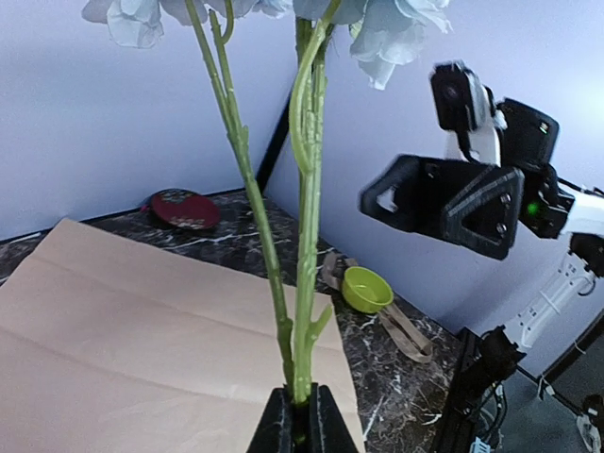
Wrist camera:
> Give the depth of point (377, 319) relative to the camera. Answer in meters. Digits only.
0.647
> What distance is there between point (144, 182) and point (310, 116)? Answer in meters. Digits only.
0.644
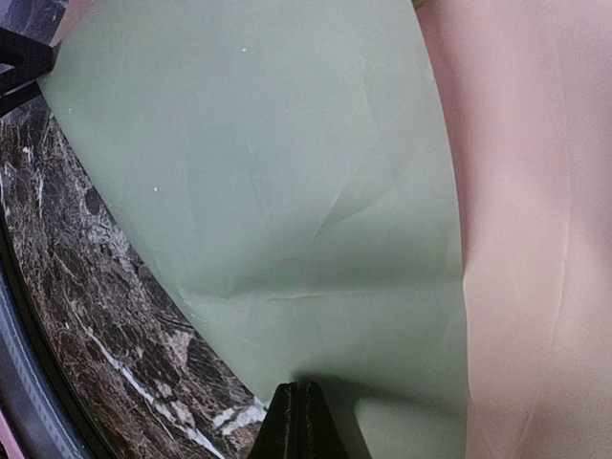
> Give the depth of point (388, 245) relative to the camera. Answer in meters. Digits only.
0.079
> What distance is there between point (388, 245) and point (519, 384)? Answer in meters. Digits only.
0.054
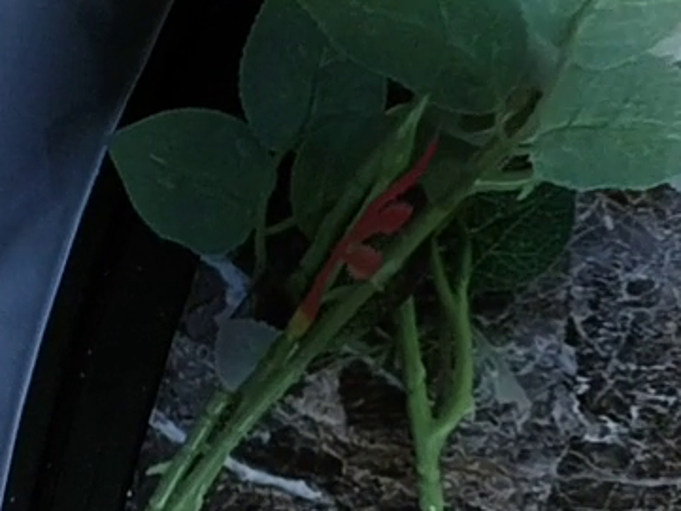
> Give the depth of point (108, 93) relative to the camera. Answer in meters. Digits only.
0.197
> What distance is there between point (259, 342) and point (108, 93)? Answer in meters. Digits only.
0.117
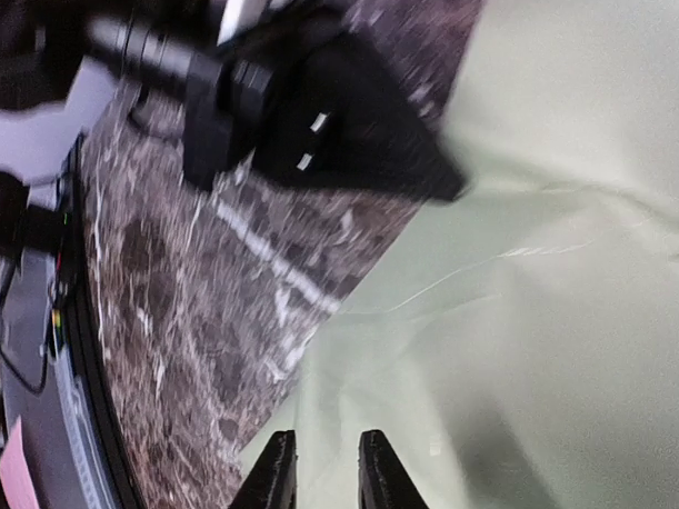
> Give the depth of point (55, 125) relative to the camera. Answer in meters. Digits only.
0.474
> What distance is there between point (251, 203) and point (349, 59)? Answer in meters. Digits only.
0.125
